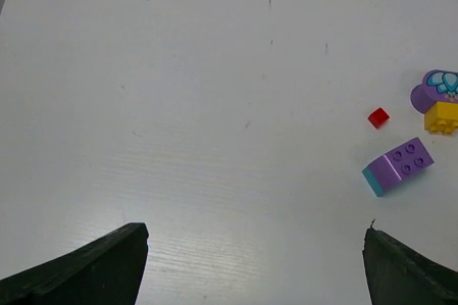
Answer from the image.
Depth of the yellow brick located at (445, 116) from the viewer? About 41.5 centimeters.
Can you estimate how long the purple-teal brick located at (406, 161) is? Best guess, 6.3 centimeters.
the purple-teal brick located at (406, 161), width About 3.3 centimeters.
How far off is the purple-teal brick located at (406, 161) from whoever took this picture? 39.0 centimeters.
